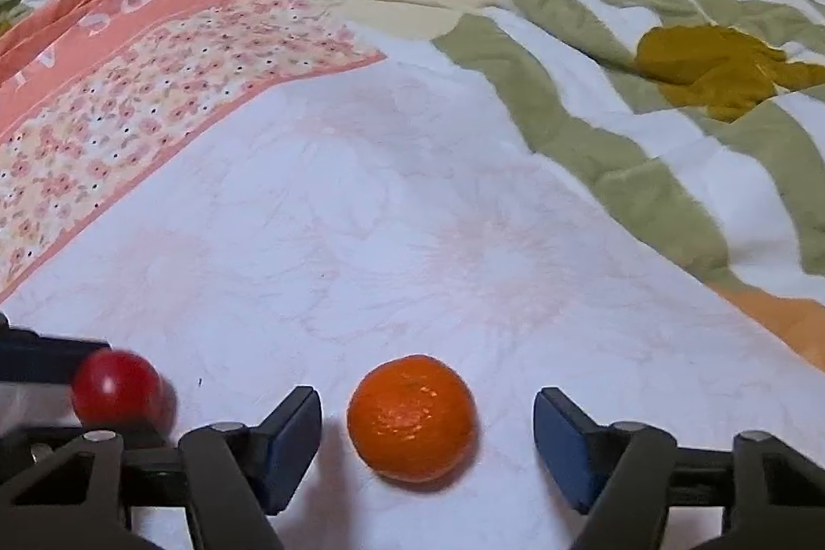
Getting the tangerine at (413, 409) to the red cherry-like fruit at (118, 388) means moving it which way on screen, right or left? Format: JSON
Answer:
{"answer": "left"}
With the gripper fingers opening to 7 centimeters, is the tangerine at (413, 409) narrow enough to fit between them? Format: JSON
Answer:
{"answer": true}
